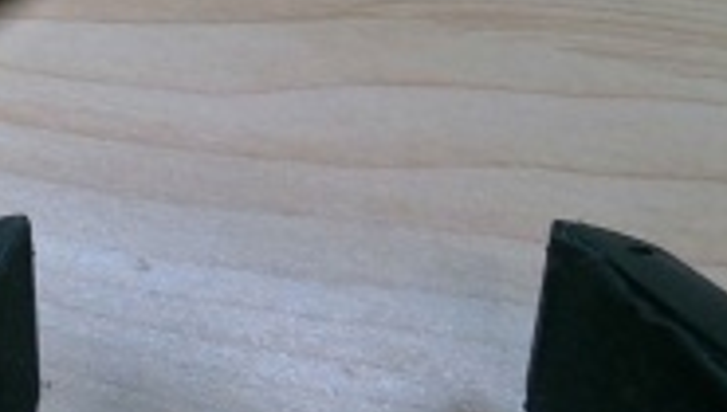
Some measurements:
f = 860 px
A string stretched from the surface at (717, 33) to the surface at (25, 154) would measure 12 cm.
The depth of the surface at (717, 33) is 16 cm.
The camera is separated from the surface at (398, 245) by 13 cm.
Seen from the camera, the surface at (1, 115) lies at a depth of 13 cm.
The real-world distance between the surface at (398, 245) and the surface at (1, 115) is approximately 7 cm.
Measured from the camera, the surface at (25, 154) is 13 cm away.
In camera coordinates, the surface at (241, 131) has a depth of 14 cm.
